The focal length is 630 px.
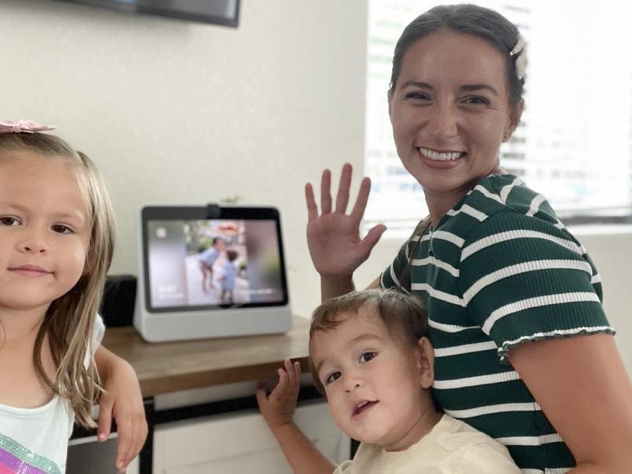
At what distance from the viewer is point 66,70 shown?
1.40m

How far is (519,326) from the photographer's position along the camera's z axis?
75cm

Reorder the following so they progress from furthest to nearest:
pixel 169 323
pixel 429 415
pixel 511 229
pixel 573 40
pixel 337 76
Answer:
pixel 573 40 → pixel 337 76 → pixel 169 323 → pixel 429 415 → pixel 511 229

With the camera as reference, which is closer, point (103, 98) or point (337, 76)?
point (103, 98)

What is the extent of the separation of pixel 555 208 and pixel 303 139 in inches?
44.9

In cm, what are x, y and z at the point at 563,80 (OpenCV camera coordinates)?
(97, -61, 248)

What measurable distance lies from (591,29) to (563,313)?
2164mm

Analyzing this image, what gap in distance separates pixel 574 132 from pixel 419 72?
180 centimetres

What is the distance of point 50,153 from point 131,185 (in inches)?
25.3

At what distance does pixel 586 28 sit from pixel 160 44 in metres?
1.78

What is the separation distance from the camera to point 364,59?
6.08 feet

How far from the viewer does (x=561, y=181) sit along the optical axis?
8.19ft

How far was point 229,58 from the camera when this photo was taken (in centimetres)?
163

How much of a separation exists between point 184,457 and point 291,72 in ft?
3.55

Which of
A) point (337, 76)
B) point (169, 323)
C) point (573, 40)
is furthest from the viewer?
point (573, 40)

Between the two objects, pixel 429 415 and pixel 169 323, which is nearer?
pixel 429 415

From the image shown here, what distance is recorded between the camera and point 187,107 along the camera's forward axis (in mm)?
1574

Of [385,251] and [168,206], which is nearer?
[168,206]

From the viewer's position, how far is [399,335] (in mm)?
949

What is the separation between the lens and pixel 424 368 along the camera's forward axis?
94 cm

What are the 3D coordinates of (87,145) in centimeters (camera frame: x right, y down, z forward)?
(-53, -21, 144)

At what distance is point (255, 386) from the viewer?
114 centimetres

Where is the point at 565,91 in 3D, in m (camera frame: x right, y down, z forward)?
(0.98, -0.57, 2.49)
